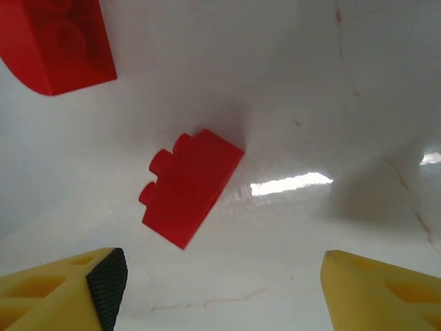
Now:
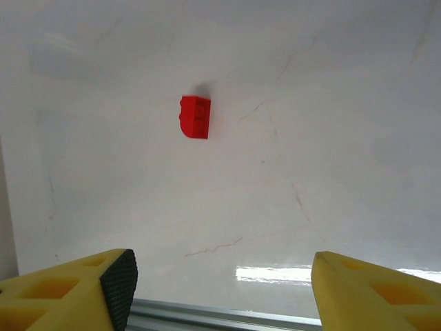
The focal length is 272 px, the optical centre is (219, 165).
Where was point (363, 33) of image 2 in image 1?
out of view
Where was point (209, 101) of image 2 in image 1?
out of view
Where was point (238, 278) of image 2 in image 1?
out of view
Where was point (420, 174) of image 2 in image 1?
out of view
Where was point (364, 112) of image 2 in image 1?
out of view
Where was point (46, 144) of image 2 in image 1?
out of view
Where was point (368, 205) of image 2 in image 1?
out of view
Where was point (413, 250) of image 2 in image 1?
out of view
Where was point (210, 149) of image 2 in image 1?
[134, 105]
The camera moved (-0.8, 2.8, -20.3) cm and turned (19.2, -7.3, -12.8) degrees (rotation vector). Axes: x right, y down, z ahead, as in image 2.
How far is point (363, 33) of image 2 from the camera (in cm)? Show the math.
Same point in image 1: out of view, so can't triangulate
Depth by eye ≈ 23.6 cm
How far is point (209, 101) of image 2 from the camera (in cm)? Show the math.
Same point in image 1: out of view, so can't triangulate
Depth by eye ≈ 32.0 cm
